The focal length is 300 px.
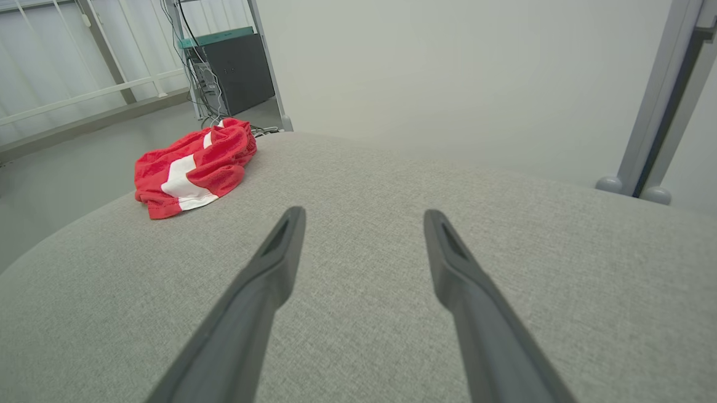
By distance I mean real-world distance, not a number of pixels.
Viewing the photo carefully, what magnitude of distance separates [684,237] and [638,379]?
16.1 cm

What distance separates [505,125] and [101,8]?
3037 mm

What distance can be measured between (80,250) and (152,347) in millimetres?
215

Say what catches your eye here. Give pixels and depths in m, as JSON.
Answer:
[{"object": "garment", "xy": [191, 167], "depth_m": 0.398}]

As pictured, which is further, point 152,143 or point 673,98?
point 152,143

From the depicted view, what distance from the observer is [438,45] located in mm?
612

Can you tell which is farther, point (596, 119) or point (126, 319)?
point (596, 119)

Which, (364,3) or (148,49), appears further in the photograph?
(148,49)

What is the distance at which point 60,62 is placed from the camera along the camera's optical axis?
2170 mm

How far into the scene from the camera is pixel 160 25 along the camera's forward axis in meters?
2.456

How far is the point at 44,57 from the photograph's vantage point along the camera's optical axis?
6.880 feet

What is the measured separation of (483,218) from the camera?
275 millimetres

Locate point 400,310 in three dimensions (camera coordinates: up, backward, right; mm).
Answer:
(-74, -203, 29)

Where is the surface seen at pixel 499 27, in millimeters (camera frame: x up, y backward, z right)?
(313, -522, 253)

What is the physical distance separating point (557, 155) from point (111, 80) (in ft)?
10.348

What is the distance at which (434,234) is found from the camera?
9.2cm

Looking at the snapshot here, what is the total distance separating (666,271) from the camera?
199 millimetres

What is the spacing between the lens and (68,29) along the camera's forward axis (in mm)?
2136
